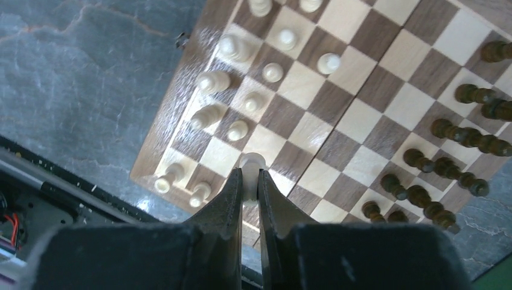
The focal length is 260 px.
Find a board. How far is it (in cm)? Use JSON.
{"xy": [336, 125], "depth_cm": 22.4}
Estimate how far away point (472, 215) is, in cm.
26.5
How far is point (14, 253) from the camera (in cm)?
31.8
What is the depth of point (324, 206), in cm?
24.7
